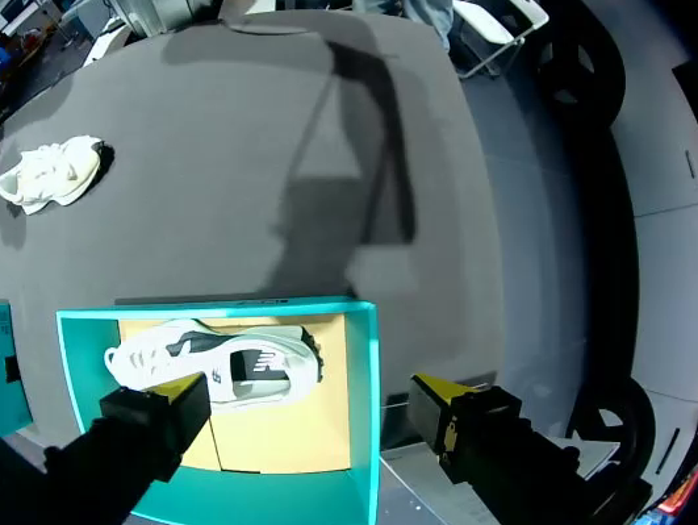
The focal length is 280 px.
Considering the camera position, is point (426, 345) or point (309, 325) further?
point (426, 345)

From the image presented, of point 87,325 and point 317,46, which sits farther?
point 317,46

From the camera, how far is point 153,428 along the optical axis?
0.166ft

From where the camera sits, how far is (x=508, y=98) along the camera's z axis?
1.493 m

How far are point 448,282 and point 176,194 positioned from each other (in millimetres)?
442

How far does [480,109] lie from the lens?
1.417 meters

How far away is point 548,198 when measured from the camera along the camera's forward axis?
4.803ft

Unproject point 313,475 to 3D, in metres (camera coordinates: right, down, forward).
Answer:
(-0.048, 0.334, 0.342)

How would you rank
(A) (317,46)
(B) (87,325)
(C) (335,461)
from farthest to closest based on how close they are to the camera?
(A) (317,46)
(C) (335,461)
(B) (87,325)

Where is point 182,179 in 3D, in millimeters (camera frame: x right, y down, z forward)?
(-251, -132, 358)

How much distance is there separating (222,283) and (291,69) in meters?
0.388

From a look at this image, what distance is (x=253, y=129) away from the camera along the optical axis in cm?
38.4

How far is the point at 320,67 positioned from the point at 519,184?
148.5 centimetres

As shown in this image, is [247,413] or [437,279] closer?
[247,413]

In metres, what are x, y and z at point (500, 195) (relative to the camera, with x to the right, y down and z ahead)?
(0.856, -0.383, 1.373)

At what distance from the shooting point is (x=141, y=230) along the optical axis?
1.115 feet

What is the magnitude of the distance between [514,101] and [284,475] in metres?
2.313

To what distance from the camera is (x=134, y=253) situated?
0.335 m

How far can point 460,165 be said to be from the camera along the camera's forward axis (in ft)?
1.455

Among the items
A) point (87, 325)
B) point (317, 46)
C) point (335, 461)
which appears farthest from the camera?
point (317, 46)

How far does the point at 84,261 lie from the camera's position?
313mm

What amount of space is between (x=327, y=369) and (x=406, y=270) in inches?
7.19

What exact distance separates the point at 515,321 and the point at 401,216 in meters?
1.313
